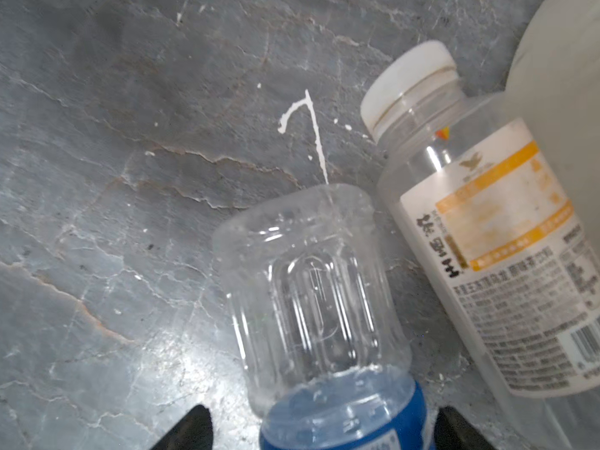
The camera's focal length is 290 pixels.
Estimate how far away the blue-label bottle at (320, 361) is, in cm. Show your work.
Actual span: about 8.4 cm
Edge pixels: (245, 380), (407, 341)
Span in pixels = sqrt((407 - 245)^2 + (380 - 341)^2) = 167 px
Depth = focal length * actual span / span in pixels = 290 * 8.4 / 167 = 14.6 cm
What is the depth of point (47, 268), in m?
0.143
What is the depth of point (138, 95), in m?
0.147
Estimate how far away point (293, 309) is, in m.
0.146
